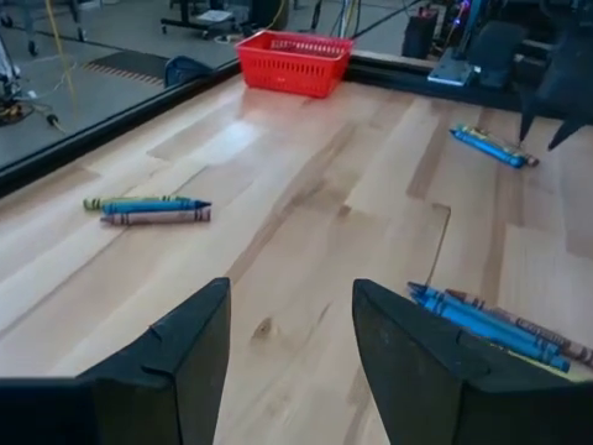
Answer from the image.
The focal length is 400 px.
### Could you tell me the side and height adjustment to line the gripper up with the central blue crayon at (504,334), in cm? Roughly is fine. Return JSON. Count right and up as positive.
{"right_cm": 14, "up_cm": -9}

### The brown crayon at (576,351) is to the right of the end effector, true? Return JSON.
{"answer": true}

### How far away along the pointing direction is the central blue crayon at (504,334) from the gripper fingertips, in cm? Roughly is fine. Return JSON.
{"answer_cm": 11}

### how far forward must the claw go to be level with the brown crayon at (576,351)
(Unit: cm) Roughly is fine. Return JSON.
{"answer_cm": 10}

